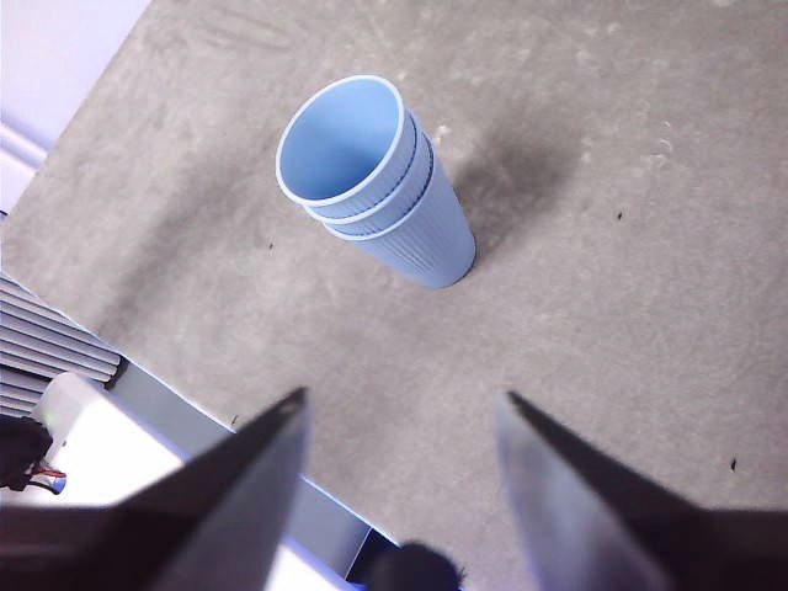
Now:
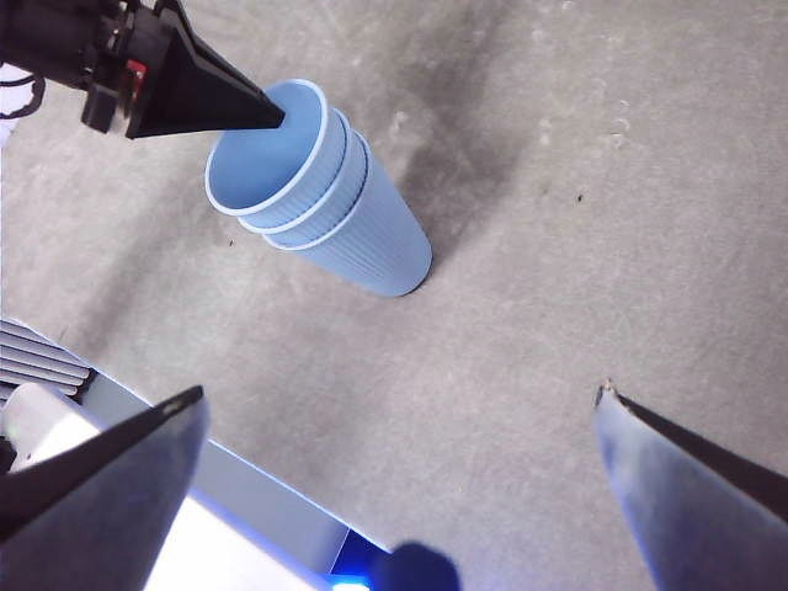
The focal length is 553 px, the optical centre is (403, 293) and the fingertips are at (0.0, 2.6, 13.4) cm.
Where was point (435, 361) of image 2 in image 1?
[467, 370]
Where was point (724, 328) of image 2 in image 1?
[763, 350]
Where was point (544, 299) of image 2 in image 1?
[580, 314]
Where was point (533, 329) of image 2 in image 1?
[568, 343]
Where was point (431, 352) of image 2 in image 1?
[464, 361]
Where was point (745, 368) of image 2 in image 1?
[782, 391]
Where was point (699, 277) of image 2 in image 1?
[739, 299]
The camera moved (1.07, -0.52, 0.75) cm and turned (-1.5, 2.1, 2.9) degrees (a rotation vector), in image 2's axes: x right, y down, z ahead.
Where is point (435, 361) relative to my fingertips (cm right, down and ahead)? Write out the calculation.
Match in image 1: (467, 370)
Lens distortion: small
Corrected for the turn = (467, 370) rotated by (1.5, -2.1, -2.9) degrees = (450, 352)
Shift in x = 450 - 435 = 15 px
Pixels from centre = 450 - 403 = 47 px
Depth = (focal length * move right - pixels from centre * move ahead) / shift = (553 * 1.07 - 47 * 0.75) / 15 = (591.71 - 35.25) / 15 = 556.46 / 15 = 37.1 cm
Right of the camera = (x - centre x) * depth / focal length = (435 - 403) * 37.1 / 553 = 2.1 cm
Down from the camera = (y - centre y) * depth / focal length = (361 - 293) * 37.1 / 553 = 4.6 cm
From the fingertips = (right, down, depth) - fingertips = (2.1, 4.6, 37.1) - (0.0, 2.6, 13.4) = (2.1, 2.0, 23.7) cm
Would closing now pinch that exact spot? no
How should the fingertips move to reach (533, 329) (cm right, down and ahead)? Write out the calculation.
Match in image 1: (568, 343)
Lens distortion: small, but there's too little parallax to triangulate reliably
Depth ~ 35.2 cm
Right of the camera = (x - centre x) * depth / focal length = (533 - 403) * 35.2 / 553 = 8.3 cm
Down from the camera = (y - centre y) * depth / focal length = (329 - 293) * 35.2 / 553 = 2.3 cm
From the fingertips = (right, down, depth) - fingertips = (8.3, 2.3, 35.2) - (0.0, 2.6, 13.4) = (8.3, -0.3, 21.8) cm
Would closing now pinch that exact spot? no
